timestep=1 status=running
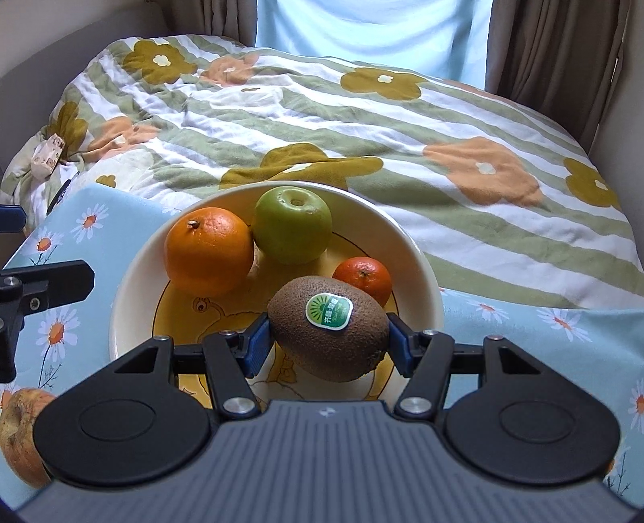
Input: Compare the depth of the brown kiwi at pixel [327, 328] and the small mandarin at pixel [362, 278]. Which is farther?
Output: small mandarin
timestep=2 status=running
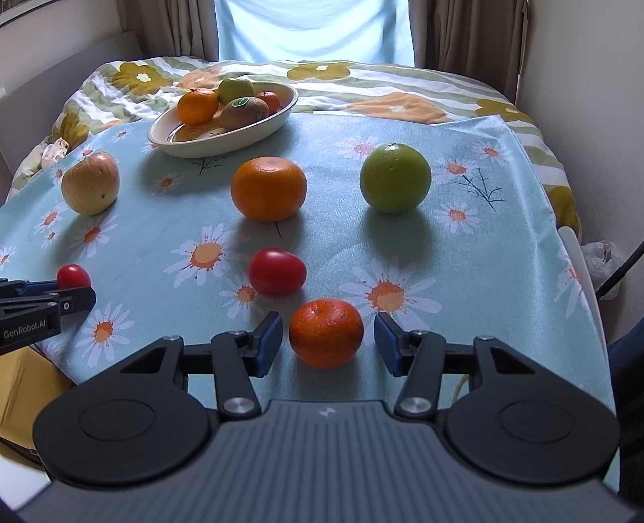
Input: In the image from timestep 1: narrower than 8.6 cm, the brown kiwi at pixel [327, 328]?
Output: Yes
